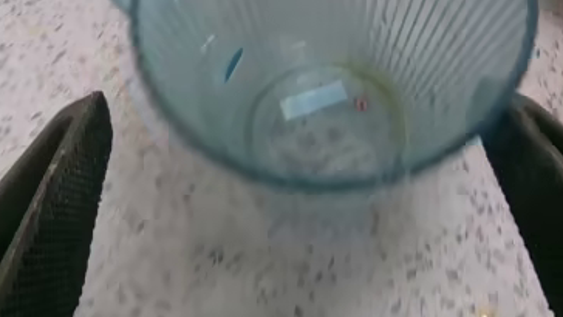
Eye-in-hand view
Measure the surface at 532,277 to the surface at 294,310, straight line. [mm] Around 87 millimeters
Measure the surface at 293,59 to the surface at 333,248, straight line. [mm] Around 74 millimeters
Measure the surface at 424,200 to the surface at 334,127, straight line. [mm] Around 45 millimeters
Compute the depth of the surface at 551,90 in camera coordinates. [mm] Around 203 millimeters
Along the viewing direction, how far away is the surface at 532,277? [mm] Around 187 millimeters
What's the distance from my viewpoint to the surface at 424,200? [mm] Around 196 millimeters
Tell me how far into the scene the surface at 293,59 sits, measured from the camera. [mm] Around 194 millimeters
